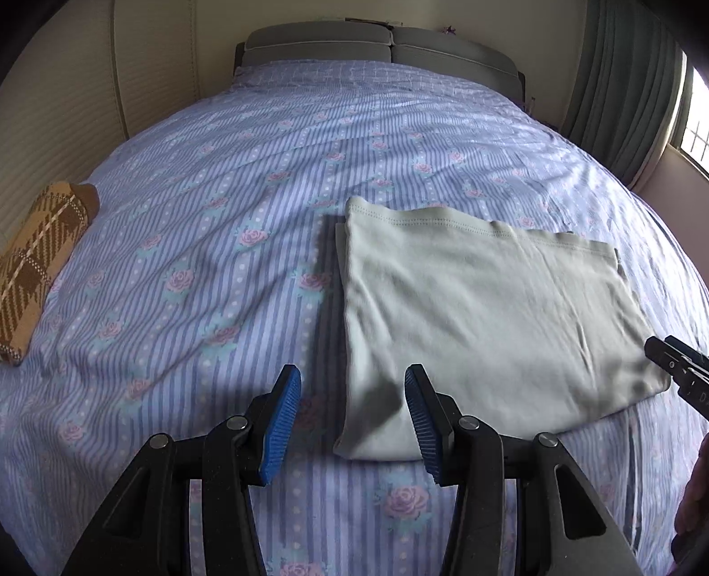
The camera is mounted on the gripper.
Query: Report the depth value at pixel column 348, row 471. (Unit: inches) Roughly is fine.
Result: 4 in
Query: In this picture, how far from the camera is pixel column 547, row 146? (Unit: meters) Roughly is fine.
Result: 0.55 m
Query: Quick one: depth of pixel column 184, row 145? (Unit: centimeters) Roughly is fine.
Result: 35 cm
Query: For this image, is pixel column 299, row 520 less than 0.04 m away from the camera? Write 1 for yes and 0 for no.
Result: 0
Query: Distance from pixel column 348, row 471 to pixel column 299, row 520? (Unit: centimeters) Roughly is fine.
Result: 4 cm
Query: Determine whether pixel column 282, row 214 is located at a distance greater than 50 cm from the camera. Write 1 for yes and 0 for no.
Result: 0
